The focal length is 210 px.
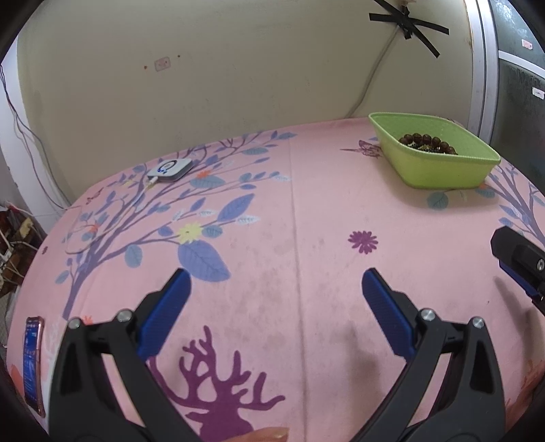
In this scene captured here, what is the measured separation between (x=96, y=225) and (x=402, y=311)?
425 mm

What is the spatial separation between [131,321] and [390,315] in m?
0.103

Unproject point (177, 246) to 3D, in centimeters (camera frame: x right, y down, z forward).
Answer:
(-10.2, 3.2, 20.4)

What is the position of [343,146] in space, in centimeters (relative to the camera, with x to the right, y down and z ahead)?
(11.3, -11.6, 32.0)

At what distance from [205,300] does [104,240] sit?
219 millimetres

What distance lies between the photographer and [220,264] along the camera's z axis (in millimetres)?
178

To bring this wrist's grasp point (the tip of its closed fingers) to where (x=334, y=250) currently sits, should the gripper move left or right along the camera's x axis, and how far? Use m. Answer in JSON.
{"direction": "right", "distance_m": 0.050}

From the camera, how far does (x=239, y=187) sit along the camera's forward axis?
0.270 m

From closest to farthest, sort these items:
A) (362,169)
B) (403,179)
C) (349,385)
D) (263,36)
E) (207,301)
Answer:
(349,385), (207,301), (403,179), (362,169), (263,36)

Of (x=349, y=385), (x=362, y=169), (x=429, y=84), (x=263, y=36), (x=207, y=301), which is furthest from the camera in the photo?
(x=429, y=84)

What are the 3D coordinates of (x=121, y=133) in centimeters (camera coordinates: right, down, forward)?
(-36.5, -19.6, 37.3)

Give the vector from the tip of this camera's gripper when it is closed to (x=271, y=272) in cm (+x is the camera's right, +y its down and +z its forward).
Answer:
(-0.2, 1.0, 3.3)

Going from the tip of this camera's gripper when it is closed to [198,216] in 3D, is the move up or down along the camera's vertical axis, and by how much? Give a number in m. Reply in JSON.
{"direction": "up", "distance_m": 0.034}

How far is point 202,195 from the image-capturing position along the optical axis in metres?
0.271

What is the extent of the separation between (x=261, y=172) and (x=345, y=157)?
12.5 cm

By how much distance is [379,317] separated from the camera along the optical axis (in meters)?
0.085

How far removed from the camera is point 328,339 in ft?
0.376

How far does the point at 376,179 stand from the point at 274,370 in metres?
0.228

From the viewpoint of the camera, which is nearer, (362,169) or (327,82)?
(362,169)

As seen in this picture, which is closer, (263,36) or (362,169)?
(362,169)

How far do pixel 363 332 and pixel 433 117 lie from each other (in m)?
0.367

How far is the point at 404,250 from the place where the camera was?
0.152m

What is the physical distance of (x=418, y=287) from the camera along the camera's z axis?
125 millimetres

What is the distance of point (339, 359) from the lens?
103 mm

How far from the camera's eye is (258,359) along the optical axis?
0.112m

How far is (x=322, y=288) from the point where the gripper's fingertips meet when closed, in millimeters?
42

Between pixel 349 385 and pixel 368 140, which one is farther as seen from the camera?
pixel 368 140
